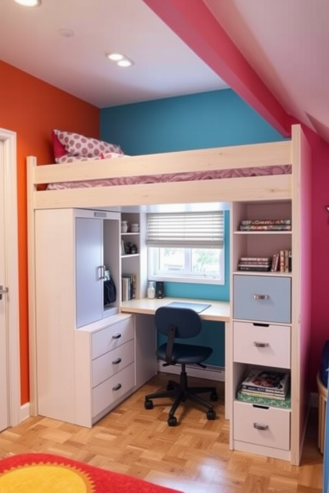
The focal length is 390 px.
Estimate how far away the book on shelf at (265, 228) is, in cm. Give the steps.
Edge pixels: (239, 228), (291, 228)
Physical span ≈ 33.7 cm
Span in pixels = 291 - 239 = 52 px
Distance from the camera = focal length * physical span / span in pixels = 390 * 33.7 / 52 = 252.8 cm
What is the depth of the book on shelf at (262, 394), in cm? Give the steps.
Edge pixels: (237, 391), (286, 397)
Physical span ≈ 31.6 cm
Span in pixels = sqrt((286 - 237)^2 + (397 - 391)^2) = 49 px
Distance from the camera = focal length * physical span / span in pixels = 390 * 31.6 / 49 = 251.5 cm
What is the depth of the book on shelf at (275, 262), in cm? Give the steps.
Edge pixels: (276, 253), (274, 272)
Physical span ≈ 12.8 cm
Span in pixels = sqrt((276 - 274)^2 + (272 - 253)^2) = 19 px
Distance from the camera = focal length * physical span / span in pixels = 390 * 12.8 / 19 = 262.7 cm
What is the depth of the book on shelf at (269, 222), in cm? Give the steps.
Edge pixels: (240, 222), (291, 222)
Physical span ≈ 33.3 cm
Span in pixels = 291 - 240 = 51 px
Distance from the camera = focal length * physical span / span in pixels = 390 * 33.3 / 51 = 254.6 cm
